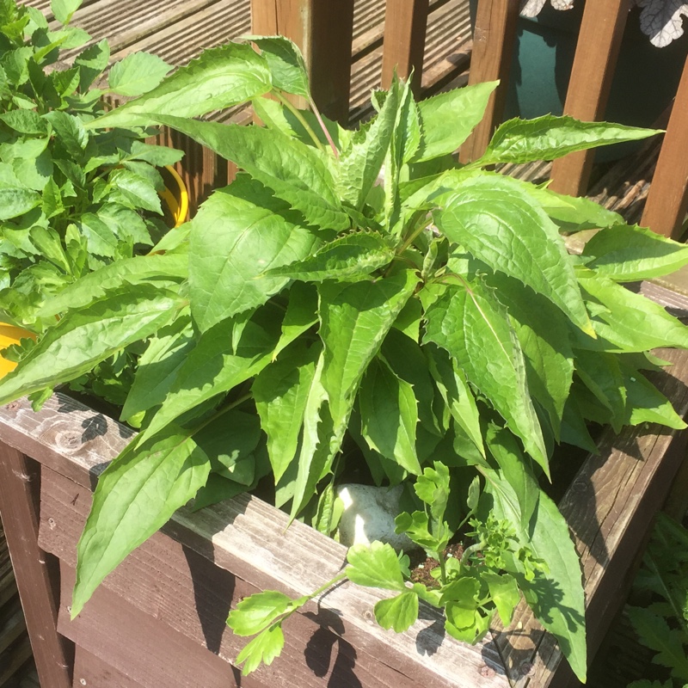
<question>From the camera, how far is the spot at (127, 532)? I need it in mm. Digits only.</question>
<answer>1006</answer>
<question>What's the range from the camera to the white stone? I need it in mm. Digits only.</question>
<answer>1100</answer>
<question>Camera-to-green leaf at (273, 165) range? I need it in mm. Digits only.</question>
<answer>960</answer>
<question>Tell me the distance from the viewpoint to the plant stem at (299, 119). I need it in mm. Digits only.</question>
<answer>1100</answer>
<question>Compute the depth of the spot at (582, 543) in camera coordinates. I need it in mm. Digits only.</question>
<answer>1066</answer>
